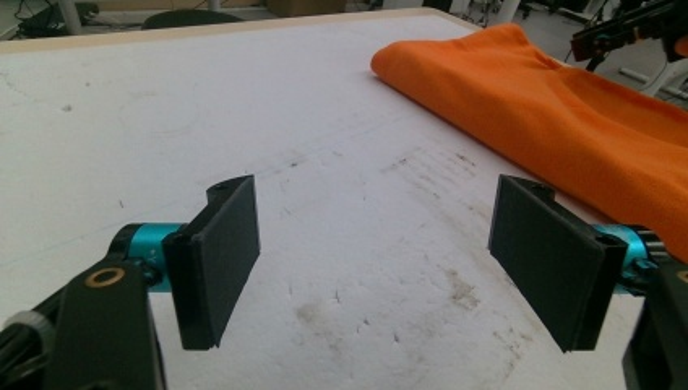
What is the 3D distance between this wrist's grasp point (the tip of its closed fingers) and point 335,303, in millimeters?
65

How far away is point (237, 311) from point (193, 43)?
0.921 ft

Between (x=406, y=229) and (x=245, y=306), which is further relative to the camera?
(x=406, y=229)

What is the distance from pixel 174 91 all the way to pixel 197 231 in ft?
0.754

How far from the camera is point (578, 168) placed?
23.1cm

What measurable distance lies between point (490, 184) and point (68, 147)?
0.860 ft

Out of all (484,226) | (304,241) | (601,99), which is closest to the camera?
(304,241)

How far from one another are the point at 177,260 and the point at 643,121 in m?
0.423

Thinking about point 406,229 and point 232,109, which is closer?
point 406,229

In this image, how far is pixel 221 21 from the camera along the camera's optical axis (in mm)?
986

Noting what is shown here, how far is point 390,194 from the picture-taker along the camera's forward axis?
0.216 metres

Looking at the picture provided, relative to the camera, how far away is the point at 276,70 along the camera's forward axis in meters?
0.314

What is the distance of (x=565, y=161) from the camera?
23.6 cm

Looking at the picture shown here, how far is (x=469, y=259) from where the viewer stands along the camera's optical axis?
189mm

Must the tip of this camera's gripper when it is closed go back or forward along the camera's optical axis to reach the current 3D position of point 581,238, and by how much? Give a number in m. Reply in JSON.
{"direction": "back", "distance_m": 0.040}

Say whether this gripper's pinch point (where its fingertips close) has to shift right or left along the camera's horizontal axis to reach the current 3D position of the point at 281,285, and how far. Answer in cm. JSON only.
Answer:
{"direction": "left", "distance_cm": 3.8}

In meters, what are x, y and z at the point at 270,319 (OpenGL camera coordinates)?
(-0.031, -0.051, -0.145)

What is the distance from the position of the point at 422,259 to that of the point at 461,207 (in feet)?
0.180

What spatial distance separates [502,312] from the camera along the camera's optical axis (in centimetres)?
16.7

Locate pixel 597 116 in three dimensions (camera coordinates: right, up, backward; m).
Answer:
(0.220, 0.069, -0.303)

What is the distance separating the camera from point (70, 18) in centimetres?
133.3

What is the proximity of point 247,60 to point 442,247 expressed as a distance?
24.2 centimetres

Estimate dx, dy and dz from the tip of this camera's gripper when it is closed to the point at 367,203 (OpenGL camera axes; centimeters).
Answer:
(0.4, -0.3, -9.5)

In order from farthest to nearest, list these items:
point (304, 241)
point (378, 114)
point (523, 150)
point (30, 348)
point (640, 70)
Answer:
1. point (640, 70)
2. point (378, 114)
3. point (523, 150)
4. point (304, 241)
5. point (30, 348)

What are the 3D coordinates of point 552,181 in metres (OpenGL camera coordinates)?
(0.146, 0.010, -0.246)

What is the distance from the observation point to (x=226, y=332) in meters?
0.138
